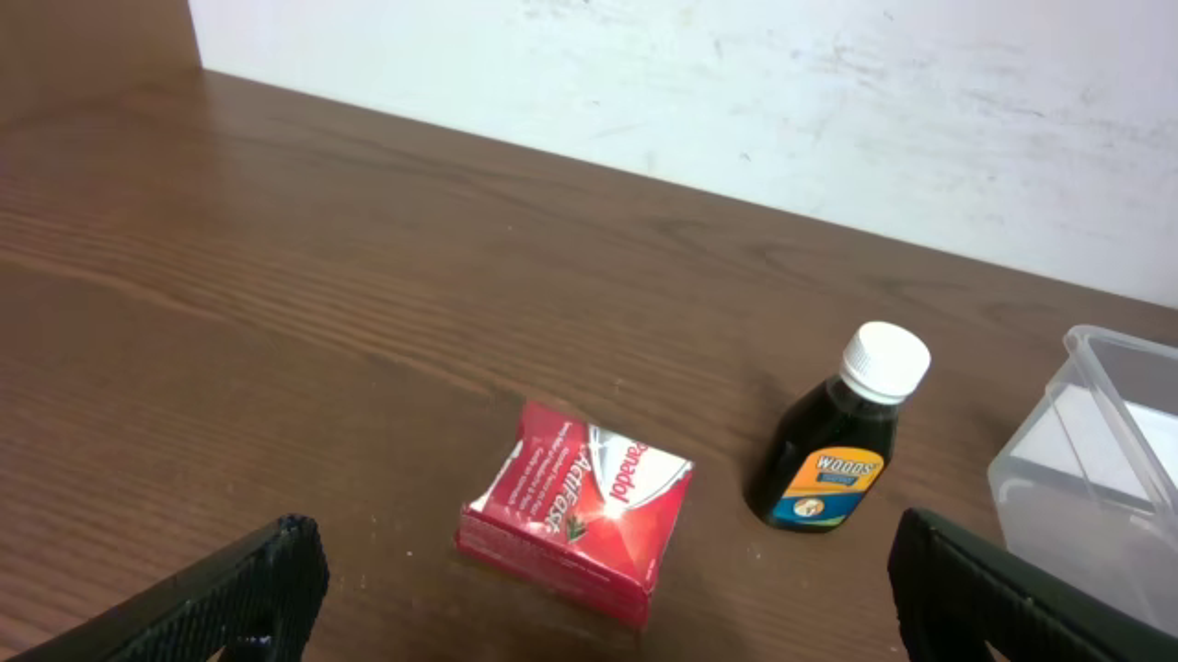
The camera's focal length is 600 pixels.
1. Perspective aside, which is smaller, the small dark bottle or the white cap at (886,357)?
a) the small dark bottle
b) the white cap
b
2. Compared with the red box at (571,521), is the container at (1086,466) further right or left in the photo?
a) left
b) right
b
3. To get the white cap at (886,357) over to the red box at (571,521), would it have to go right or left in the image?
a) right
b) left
b
